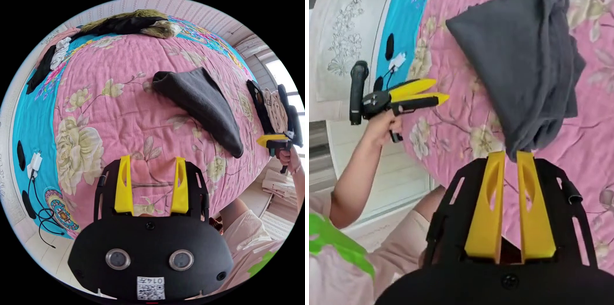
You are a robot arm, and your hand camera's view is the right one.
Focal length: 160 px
Is the distance from the camera to the point at (411, 189) greater than the distance to the shirt @ (525, 67)? yes
Camera distance of the point at (525, 113) in centimeters? Round it. roughly 20 cm
Say which is nearer to the lens: the point at (553, 121) or the point at (435, 37). the point at (553, 121)
What's the z-distance of the point at (448, 82) from the camera in centimeters? Round it. roughly 33 cm
The point at (567, 99) — depth in centimeters? Round it. roughly 16 cm
What's the distance to the point at (606, 66) from the camera position in centimeters? Round it. roughly 12 cm
